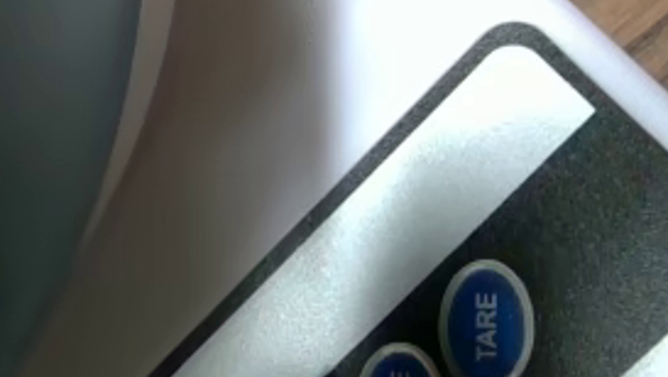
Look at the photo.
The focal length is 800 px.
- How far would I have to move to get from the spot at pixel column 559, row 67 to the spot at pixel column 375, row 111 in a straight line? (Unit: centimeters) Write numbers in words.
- Two centimetres.
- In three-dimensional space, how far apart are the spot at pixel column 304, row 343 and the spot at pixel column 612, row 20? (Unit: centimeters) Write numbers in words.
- Six centimetres.
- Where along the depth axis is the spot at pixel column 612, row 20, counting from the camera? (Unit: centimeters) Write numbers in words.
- Eleven centimetres.
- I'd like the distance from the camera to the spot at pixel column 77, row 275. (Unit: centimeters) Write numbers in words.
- Ten centimetres.
